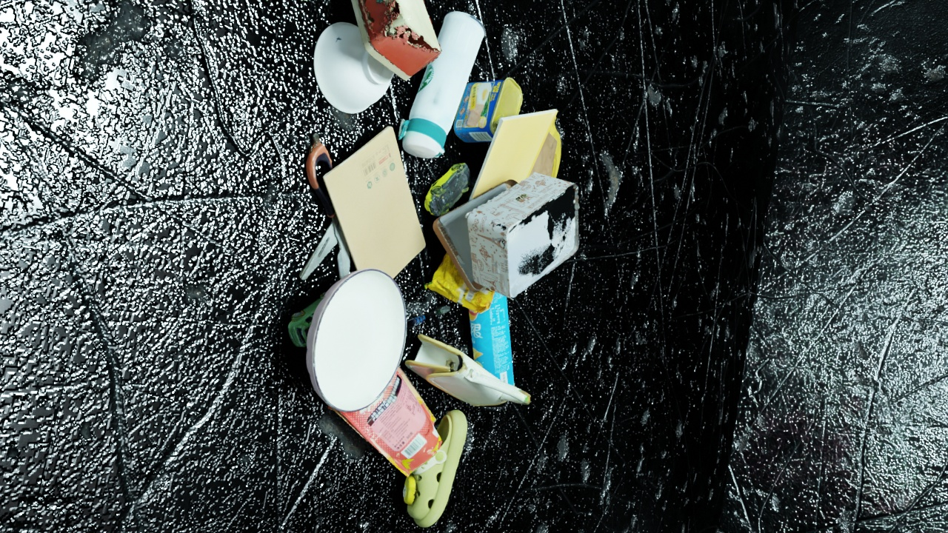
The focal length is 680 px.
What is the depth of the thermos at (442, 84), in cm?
102.1
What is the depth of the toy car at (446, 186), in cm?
107.9
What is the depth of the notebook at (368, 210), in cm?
96.7
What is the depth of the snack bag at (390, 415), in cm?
100.6
